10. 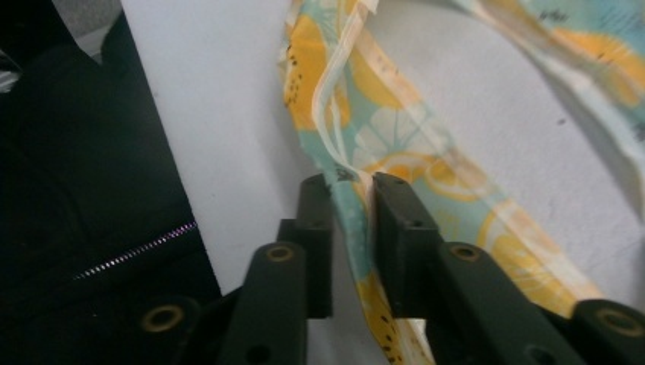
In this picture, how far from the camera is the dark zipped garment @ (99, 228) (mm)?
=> Close to 169 millimeters.
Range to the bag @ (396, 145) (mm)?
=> 116 millimeters from the camera.
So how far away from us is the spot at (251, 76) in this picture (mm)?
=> Depth: 164 millimeters.
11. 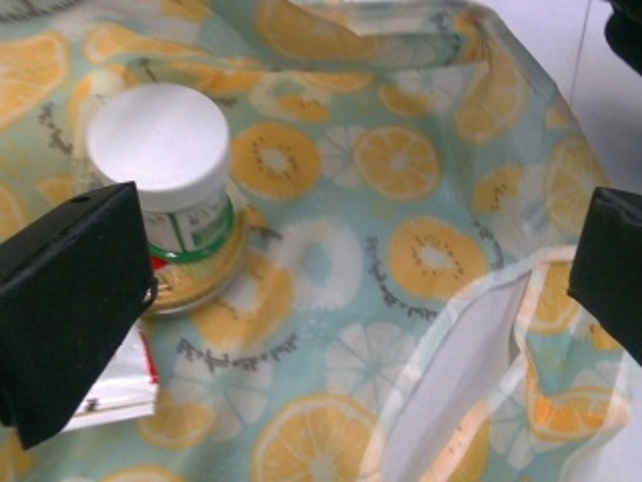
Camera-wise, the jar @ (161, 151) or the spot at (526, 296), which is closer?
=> I'd say the jar @ (161, 151).
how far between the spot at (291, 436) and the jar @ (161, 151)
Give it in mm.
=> That's roughly 115 millimeters.
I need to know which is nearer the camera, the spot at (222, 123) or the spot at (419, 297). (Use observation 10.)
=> The spot at (419, 297) is nearer the lens.
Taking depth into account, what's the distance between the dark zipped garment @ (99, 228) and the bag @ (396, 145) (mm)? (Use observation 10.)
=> They're about 155 millimeters apart.
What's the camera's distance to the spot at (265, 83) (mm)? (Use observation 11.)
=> Roughly 249 millimeters from the viewpoint.
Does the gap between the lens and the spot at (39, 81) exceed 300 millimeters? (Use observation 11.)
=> No.
